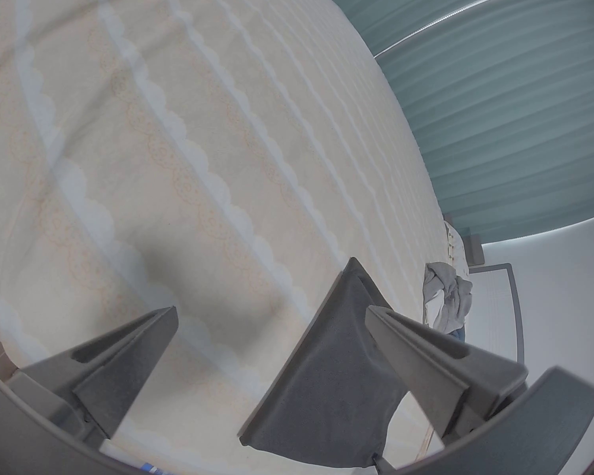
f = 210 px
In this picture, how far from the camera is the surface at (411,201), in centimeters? approx. 56.2 cm
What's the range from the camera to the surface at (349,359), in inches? approx. 8.1 in
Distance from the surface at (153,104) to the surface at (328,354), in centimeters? approx. 25.3 cm
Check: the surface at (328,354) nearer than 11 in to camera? yes
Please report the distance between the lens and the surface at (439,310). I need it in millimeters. approx. 510 mm
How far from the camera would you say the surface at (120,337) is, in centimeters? approx. 5.6 cm
